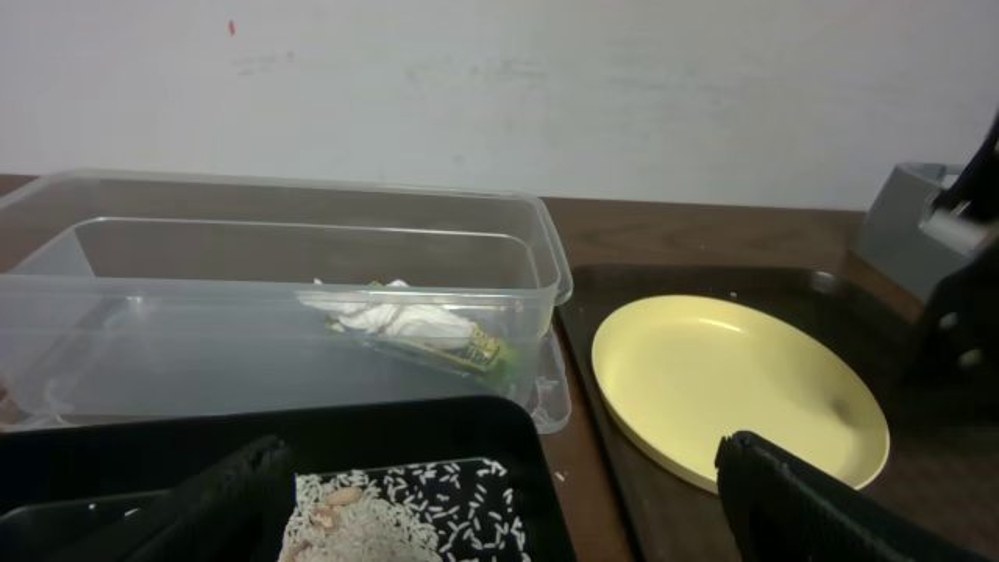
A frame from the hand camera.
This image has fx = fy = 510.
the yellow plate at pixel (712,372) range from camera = 360 millimeters
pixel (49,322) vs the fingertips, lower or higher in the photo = higher
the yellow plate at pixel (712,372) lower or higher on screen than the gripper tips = higher
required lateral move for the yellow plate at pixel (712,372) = right
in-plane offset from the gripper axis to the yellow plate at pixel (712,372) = 149 millimeters to the right and 144 millimeters down
